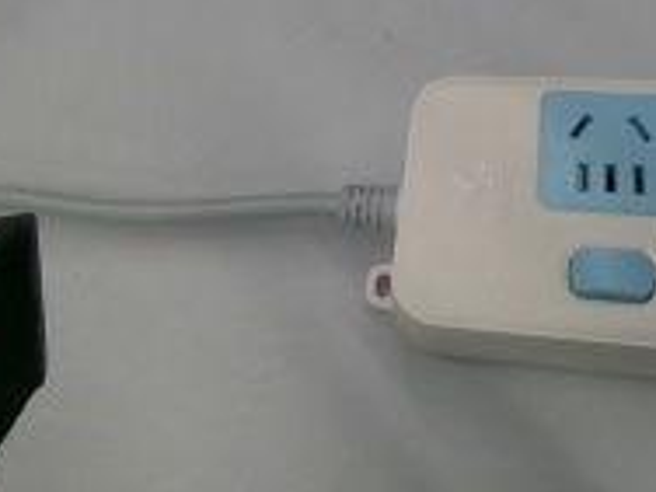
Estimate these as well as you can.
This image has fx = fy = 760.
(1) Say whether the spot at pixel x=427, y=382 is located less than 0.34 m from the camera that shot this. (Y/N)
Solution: Y
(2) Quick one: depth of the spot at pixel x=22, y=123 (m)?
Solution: 0.26 m
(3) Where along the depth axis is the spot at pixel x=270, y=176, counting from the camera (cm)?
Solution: 23 cm
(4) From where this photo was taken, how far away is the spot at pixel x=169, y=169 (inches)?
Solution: 9 in
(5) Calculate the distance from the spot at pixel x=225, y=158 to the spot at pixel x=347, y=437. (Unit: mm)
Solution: 94 mm
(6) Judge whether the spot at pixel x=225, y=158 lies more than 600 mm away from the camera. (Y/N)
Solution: N
